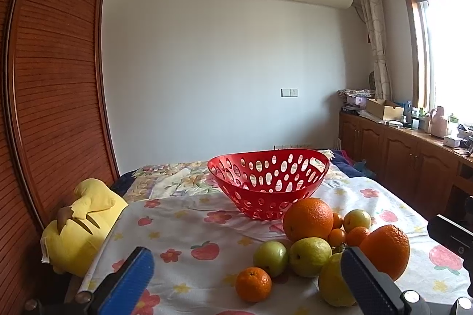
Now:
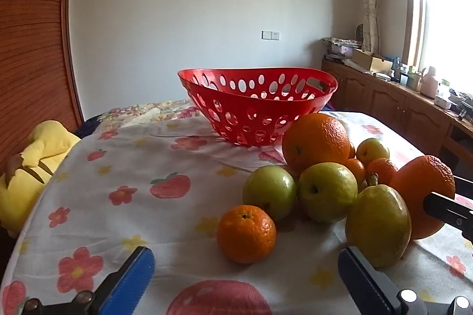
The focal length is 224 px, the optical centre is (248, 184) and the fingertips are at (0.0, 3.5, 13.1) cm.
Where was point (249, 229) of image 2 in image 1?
[253, 281]
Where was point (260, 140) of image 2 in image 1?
[270, 216]
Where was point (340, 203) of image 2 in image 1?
[315, 265]
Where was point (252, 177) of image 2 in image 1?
[259, 249]
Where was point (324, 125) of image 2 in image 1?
[310, 210]
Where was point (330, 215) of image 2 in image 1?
[310, 273]
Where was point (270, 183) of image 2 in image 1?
[269, 253]
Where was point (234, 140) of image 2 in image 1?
[251, 216]
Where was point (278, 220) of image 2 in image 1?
[274, 276]
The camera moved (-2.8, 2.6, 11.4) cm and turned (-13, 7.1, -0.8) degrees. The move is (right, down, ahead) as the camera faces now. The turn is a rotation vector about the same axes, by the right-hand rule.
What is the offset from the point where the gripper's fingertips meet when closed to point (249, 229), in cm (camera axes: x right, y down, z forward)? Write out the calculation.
In image 1: (253, 281)
Lens distortion: small
With the camera's turn undone = (253, 281) rotated by (13, -7.1, 0.8) degrees = (225, 225)
Disparity in x = 225 - 249 = -24 px
Pixels from centre = 225 - 248 = -23 px
Depth = (focal length * move right - pixels from centre * move ahead) / disparity = (224 * (-2.8) - (-23) * 11.4) / (-24) = (-627.2 - (-262.2)) / (-24) = -365 / (-24) = 15.2 cm
Right of the camera = (x - centre x) * depth / focal length = (249 - 248) * 15.2 / 224 = 0.1 cm
Down from the camera = (y - centre y) * depth / focal length = (229 - 184) * 15.2 / 224 = 3.1 cm
Offset = (right, down, depth) - fingertips = (0.1, 3.1, 15.2) - (0.0, 3.5, 13.1) = (0.1, -0.4, 2.1) cm
Between the fingers? no
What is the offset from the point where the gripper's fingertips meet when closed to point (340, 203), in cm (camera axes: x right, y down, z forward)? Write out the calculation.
In image 1: (315, 265)
Lens distortion: small
With the camera's turn undone = (315, 265) rotated by (13, -7.1, 0.8) degrees = (282, 210)
Disparity in x = 282 - 340 = -58 px
Pixels from centre = 282 - 248 = 34 px
Depth = (focal length * move right - pixels from centre * move ahead) / disparity = (224 * (-2.8) - 34 * 11.4) / (-58) = (-627.2 - 387.6) / (-58) = -1014.8 / (-58) = 17.5 cm
Right of the camera: about 7.8 cm
Down from the camera: about 1.6 cm
Offset = (right, down, depth) - fingertips = (7.8, 1.6, 17.5) - (0.0, 3.5, 13.1) = (7.8, -1.9, 4.4) cm
Between the fingers? no
